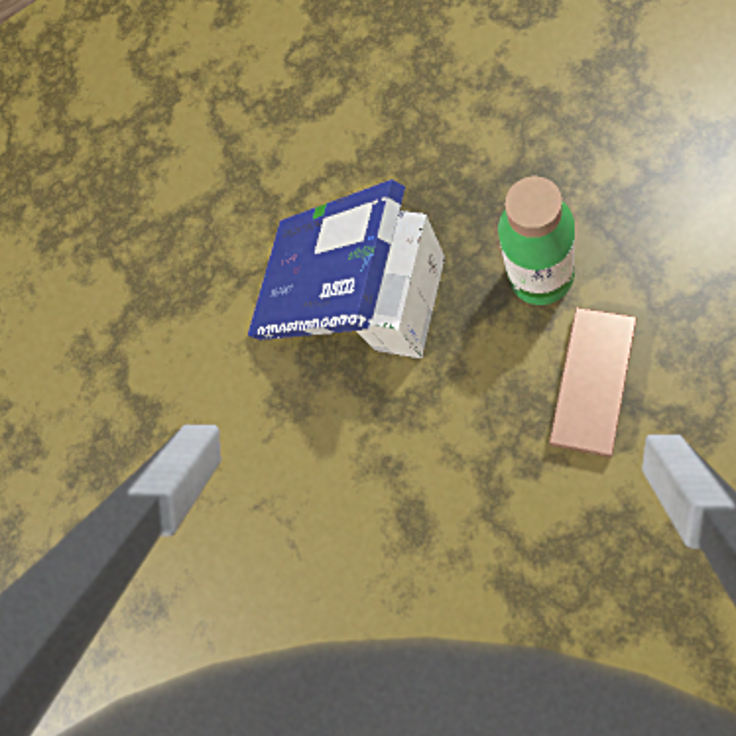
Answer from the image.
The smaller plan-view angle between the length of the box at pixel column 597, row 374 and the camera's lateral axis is 75 deg.
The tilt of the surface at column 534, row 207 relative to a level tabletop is 0 deg.
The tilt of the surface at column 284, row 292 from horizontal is 39 deg.
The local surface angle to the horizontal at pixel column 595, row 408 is 0 deg.
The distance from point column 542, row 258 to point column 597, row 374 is 88 mm.
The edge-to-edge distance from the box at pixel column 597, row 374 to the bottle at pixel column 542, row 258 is 15 mm.
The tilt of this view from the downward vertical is 21 deg.
